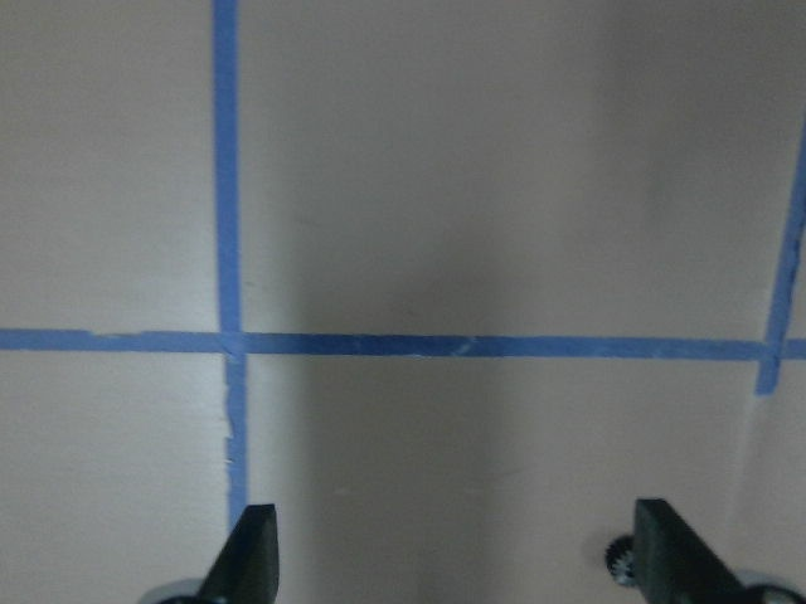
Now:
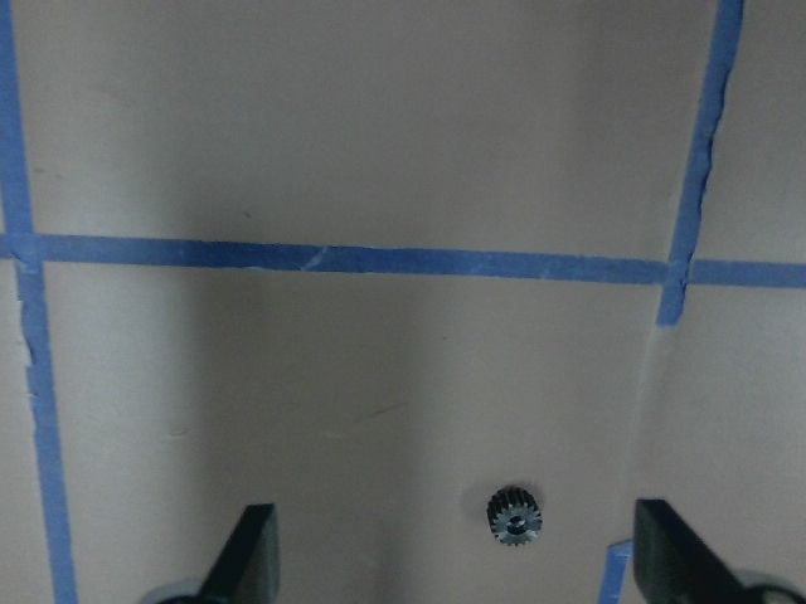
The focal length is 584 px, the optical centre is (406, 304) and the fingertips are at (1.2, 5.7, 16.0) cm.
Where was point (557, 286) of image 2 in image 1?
[667, 364]
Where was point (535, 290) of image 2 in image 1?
[648, 367]
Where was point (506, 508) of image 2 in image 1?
[625, 555]
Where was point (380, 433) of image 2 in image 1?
[514, 489]
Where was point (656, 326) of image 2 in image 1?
[754, 395]
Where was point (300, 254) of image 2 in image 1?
[452, 343]
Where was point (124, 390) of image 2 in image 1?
[301, 456]
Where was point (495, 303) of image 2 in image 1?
[614, 380]
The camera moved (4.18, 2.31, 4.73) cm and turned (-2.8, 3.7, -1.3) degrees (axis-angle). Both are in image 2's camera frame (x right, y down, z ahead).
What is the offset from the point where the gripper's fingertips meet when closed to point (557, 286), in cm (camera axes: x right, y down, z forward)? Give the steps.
Same point in image 1: (667, 364)
Lens distortion: small
Corrected for the turn = (667, 364) rotated by (2.8, -3.7, 1.3) degrees = (621, 339)
Disparity in x = 621 - 557 = 64 px
Pixels from centre = 621 - 406 = 215 px
Depth = (focal length * move right - pixels from centre * move ahead) / disparity = (584 * 4.18 - 215 * 4.73) / 64 = (2441.12 - 1016.95) / 64 = 1424.17 / 64 = 22.3 cm
Right of the camera = (x - centre x) * depth / focal length = (557 - 406) * 22.3 / 584 = 5.8 cm
Down from the camera = (y - centre y) * depth / focal length = (286 - 304) * 22.3 / 584 = -0.7 cm
From the fingertips = (right, down, depth) - fingertips = (5.8, -0.7, 22.3) - (1.2, 5.7, 16.0) = (4.6, -6.4, 6.3) cm
Is that point where the fingertips would close? no
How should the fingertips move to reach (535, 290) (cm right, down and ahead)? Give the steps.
Same point in image 1: (648, 367)
Lens distortion: small
Corrected for the turn = (648, 367) rotated by (2.8, -3.7, 1.3) degrees = (603, 342)
Disparity in x = 603 - 535 = 68 px
Pixels from centre = 603 - 406 = 197 px
Depth = (focal length * move right - pixels from centre * move ahead) / disparity = (584 * 4.18 - 197 * 4.73) / 68 = (2441.12 - 931.81) / 68 = 1509.31 / 68 = 22.2 cm
Right of the camera = (x - centre x) * depth / focal length = (535 - 406) * 22.2 / 584 = 4.9 cm
Down from the camera = (y - centre y) * depth / focal length = (290 - 304) * 22.2 / 584 = -0.5 cm
From the fingertips = (right, down, depth) - fingertips = (4.9, -0.5, 22.2) - (1.2, 5.7, 16.0) = (3.7, -6.2, 6.2) cm
Is that point where the fingertips would close? no
